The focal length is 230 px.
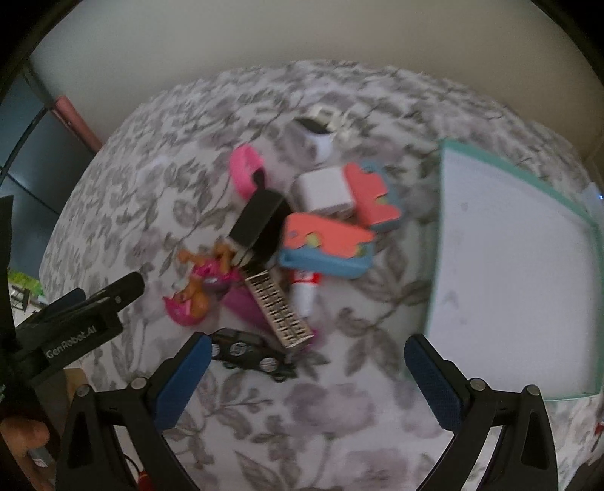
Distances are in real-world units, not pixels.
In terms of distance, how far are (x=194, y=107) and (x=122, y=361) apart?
1.556 feet

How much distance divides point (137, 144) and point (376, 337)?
571mm

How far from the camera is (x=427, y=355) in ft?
0.266

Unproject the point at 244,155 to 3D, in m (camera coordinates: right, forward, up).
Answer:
(-0.057, 0.194, 0.103)

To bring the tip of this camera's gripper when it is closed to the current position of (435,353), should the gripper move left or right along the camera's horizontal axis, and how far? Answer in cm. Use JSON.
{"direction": "right", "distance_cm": 5.3}

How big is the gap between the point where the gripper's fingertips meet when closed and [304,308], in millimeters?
43

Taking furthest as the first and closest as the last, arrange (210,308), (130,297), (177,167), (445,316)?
(177,167) > (210,308) > (445,316) > (130,297)

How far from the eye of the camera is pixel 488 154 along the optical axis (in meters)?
0.172

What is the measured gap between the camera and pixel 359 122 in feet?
0.813

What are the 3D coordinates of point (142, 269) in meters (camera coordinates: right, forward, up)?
(-0.198, 0.230, -0.003)

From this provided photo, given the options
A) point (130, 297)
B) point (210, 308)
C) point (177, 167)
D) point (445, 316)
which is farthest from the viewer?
point (177, 167)

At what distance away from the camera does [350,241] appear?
17.0cm

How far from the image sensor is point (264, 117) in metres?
0.285

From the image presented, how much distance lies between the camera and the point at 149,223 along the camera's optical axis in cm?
25.4

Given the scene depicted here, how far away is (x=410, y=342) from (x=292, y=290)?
0.102 m

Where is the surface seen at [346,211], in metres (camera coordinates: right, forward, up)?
(0.035, 0.196, 0.047)

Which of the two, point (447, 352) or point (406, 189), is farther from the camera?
point (406, 189)

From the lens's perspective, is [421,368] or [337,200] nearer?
[421,368]

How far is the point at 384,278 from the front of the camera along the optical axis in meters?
0.182

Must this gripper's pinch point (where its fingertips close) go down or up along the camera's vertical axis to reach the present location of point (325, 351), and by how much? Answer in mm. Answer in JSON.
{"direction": "down", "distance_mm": 29}

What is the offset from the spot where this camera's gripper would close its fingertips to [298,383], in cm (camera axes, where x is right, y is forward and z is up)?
(-0.7, 3.5, -5.4)

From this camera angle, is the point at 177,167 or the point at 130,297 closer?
the point at 130,297

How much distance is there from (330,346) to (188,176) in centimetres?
27.3

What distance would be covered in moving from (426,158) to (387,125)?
0.224 feet

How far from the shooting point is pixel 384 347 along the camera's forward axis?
0.163 metres

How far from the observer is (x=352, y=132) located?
0.245 meters

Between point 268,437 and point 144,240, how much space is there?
26.5 centimetres
